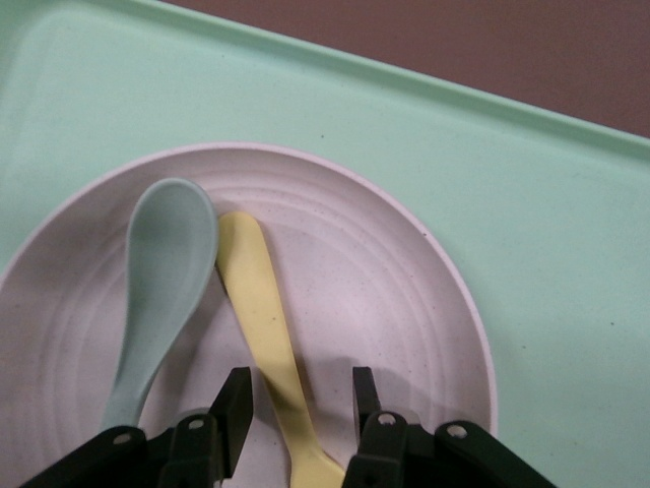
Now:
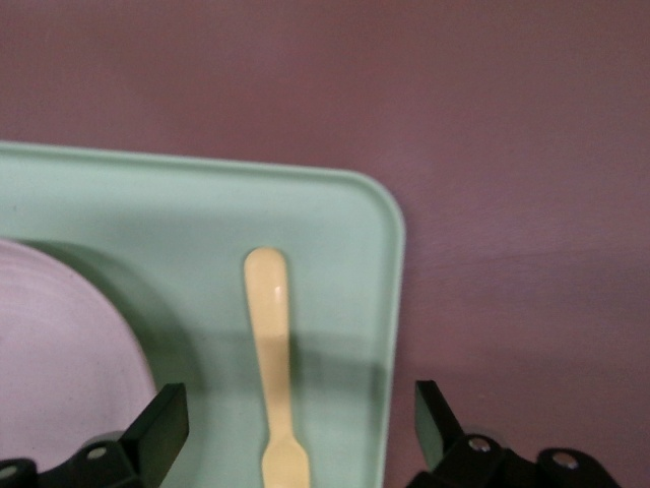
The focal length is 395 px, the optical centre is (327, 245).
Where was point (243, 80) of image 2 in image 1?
[620, 54]
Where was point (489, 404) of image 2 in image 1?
out of view
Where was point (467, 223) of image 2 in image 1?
out of view
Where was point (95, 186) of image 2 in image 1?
[428, 138]
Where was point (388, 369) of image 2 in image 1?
out of view
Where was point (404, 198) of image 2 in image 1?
out of view
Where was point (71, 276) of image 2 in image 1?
[397, 237]
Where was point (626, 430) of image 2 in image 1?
out of view
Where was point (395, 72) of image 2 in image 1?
out of view
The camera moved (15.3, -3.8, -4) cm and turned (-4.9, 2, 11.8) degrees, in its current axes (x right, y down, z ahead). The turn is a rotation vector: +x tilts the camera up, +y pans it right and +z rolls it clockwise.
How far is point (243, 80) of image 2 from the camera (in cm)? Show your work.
In image 1: (620, 54)
Lens distortion: small
Without the rotation = (620, 54) rotated by (4.9, -2, -11.8) degrees = (564, -42)
Shift in x = 564 - 243 = 321 px
Pixels from centre = 564 - 327 = 237 px
Depth = (focal length * move right - pixels from centre * move ahead) / shift = (395 * 15.3 - 237 * (-4)) / 321 = (6043.5 - (-948)) / 321 = 6991.5 / 321 = 21.8 cm
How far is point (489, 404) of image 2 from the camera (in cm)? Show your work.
In image 1: out of view, so can't triangulate
Depth ~ 21.8 cm
